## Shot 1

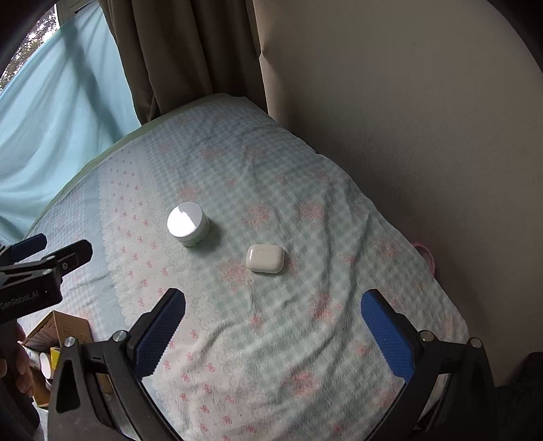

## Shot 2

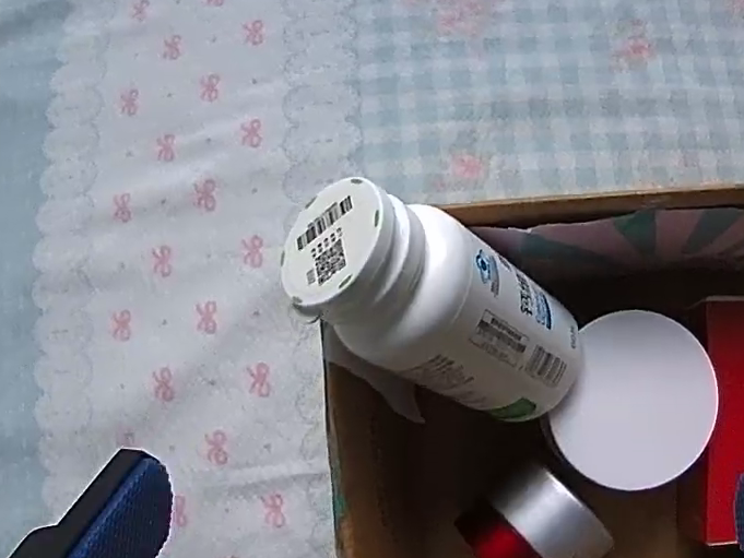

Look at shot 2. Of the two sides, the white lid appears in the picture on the right.
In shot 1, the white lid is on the left.
